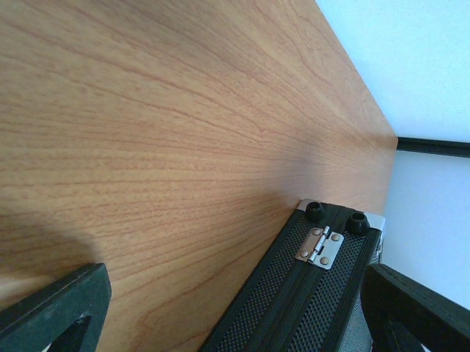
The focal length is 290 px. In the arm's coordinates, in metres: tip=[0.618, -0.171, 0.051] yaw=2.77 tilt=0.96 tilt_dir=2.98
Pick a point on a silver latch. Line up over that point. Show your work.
Silver latch: at (320, 247)
Going straight down, the gripper lands at: (161, 249)
Error right in the image ≈ 0.103 m
Error up in the image ≈ -0.035 m
Image right, in the arm's axes = (cos(yaw), sin(yaw)) = (cos(2.77), sin(2.77)) = (-0.932, 0.363)
Image up, in the arm's axes = (-sin(yaw), cos(yaw)) = (-0.363, -0.932)
Move = error right × image right + error up × image up = 0.103 × (-0.932, 0.363) + (-0.035) × (-0.363, -0.932) = (-0.083, 0.070) m
Target = tip + move = (0.618, -0.171) + (-0.083, 0.070) = (0.535, -0.101) m
Distance to move = √((-0.083)² + 0.070²) = 0.109 m
Lined up to begin with (within 0.02 m)? 0.109 ≥ 0.02, so no
